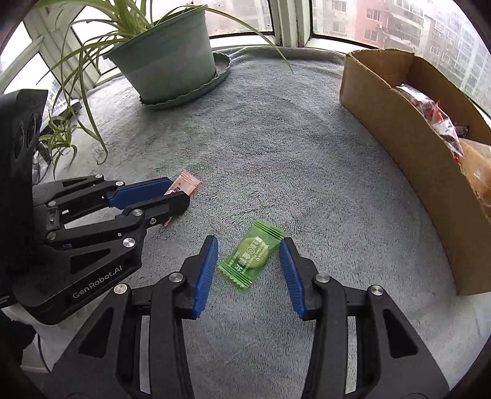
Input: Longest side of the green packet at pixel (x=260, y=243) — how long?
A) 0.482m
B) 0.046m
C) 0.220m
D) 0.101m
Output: B
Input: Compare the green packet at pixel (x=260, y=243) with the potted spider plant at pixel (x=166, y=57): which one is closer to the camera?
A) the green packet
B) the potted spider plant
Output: A
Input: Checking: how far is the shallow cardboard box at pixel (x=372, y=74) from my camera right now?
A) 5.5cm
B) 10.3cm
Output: B
